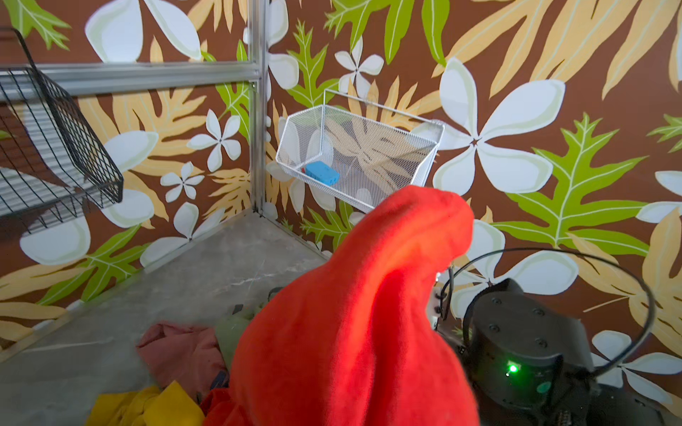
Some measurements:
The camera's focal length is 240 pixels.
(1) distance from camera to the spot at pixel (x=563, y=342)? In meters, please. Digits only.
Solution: 0.161
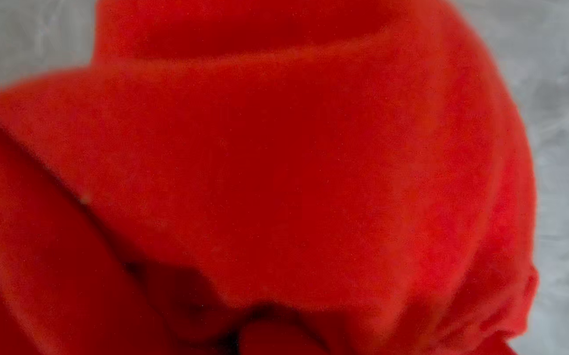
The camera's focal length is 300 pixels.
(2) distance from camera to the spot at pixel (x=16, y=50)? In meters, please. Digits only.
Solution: 0.129
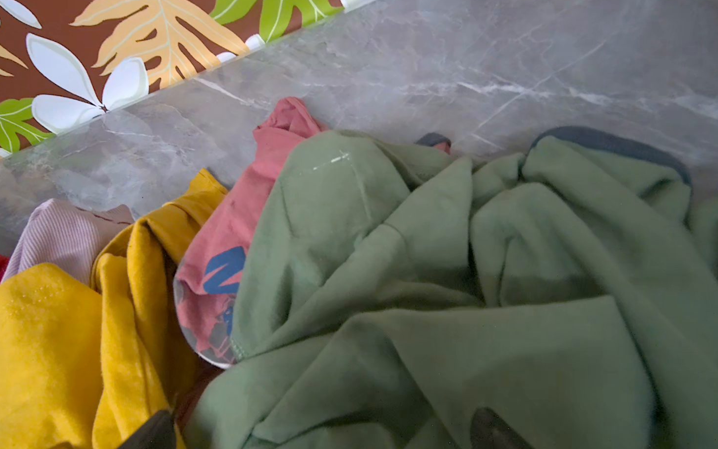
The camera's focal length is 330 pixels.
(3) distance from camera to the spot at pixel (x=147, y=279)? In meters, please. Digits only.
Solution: 0.161
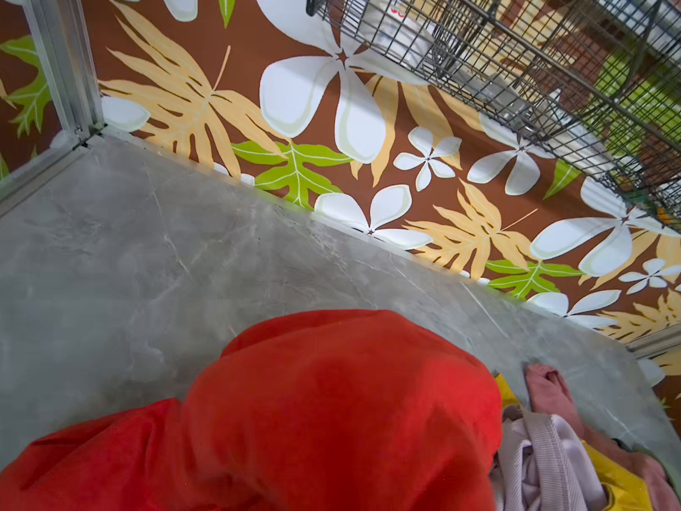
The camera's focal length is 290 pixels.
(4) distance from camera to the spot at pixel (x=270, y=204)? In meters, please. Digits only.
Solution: 0.471
